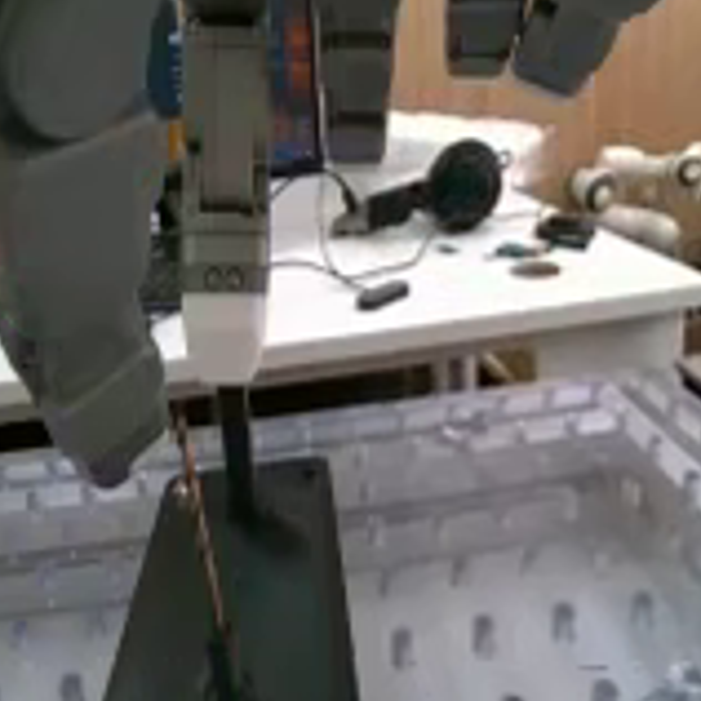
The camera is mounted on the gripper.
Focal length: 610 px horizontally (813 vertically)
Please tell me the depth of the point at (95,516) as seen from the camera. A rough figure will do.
Depth: 251 millimetres.
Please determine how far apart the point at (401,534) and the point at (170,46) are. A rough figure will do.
Best guess: 792 millimetres.
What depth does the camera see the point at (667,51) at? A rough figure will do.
Roughly 2484 millimetres from the viewpoint.
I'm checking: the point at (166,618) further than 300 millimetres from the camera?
No.
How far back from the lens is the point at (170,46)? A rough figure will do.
The depth is 860 millimetres.
